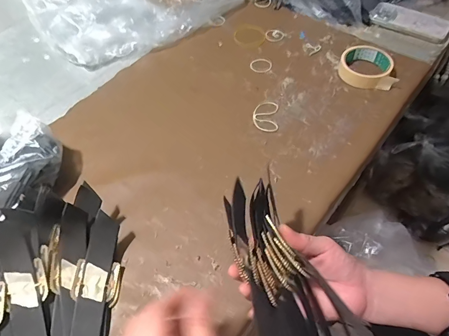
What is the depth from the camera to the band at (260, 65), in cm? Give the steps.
Edges: (249, 65), (272, 65)
Real size across the line of sight ≈ 4.5 cm
Size in pixels = 272 − 249 = 23 px
Focal length ≈ 330 px
Distance from the camera = focal length × real size ÷ size in pixels = 330 × 4.5 ÷ 23 = 64.6 cm
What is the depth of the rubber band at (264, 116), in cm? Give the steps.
Edges: (265, 101), (265, 132)
Real size across the line of sight ≈ 5.3 cm
Size in pixels = 132 − 101 = 31 px
Distance from the camera = focal length × real size ÷ size in pixels = 330 × 5.3 ÷ 31 = 56.4 cm
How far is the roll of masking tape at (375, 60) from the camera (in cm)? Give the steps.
Edges: (338, 67), (393, 67)
Real size across the line of sight ≈ 10.2 cm
Size in pixels = 393 − 338 = 55 px
Distance from the camera = focal length × real size ÷ size in pixels = 330 × 10.2 ÷ 55 = 61.2 cm
